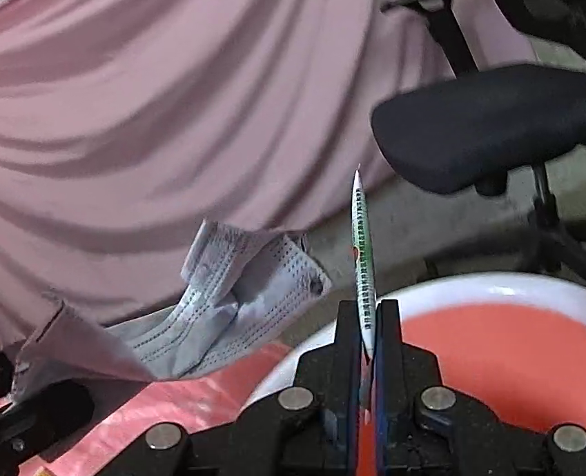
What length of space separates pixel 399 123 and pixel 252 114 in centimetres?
43.9

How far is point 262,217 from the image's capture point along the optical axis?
1.052m

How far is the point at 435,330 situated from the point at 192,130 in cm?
84.6

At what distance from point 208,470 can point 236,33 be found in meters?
0.987

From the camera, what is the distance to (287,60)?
3.082 ft

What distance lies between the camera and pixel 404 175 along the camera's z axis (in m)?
0.589

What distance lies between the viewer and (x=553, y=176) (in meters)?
1.067

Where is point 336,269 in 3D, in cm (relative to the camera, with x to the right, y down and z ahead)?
(12.4, 9.1, 121.8)

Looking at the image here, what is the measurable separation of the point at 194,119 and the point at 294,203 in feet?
1.064

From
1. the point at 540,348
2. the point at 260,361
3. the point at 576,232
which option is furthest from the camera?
the point at 576,232

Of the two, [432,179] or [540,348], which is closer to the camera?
[540,348]

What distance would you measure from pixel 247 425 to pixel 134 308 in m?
1.183

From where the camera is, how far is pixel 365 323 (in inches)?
4.12

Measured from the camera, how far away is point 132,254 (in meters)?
1.117

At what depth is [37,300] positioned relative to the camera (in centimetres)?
113.4

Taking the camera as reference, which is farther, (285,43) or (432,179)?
(285,43)

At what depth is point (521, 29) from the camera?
0.749 meters

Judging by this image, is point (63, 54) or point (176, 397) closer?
point (176, 397)

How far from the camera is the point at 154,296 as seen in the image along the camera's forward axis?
1.147 m

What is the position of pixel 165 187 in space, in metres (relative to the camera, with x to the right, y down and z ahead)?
(-0.329, -0.124, 1.045)

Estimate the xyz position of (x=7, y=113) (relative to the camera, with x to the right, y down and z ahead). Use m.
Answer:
(-0.824, -0.323, 0.959)

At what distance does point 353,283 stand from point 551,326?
988 mm

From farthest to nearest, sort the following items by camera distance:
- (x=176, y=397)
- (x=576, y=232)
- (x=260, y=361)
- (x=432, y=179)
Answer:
1. (x=576, y=232)
2. (x=432, y=179)
3. (x=260, y=361)
4. (x=176, y=397)
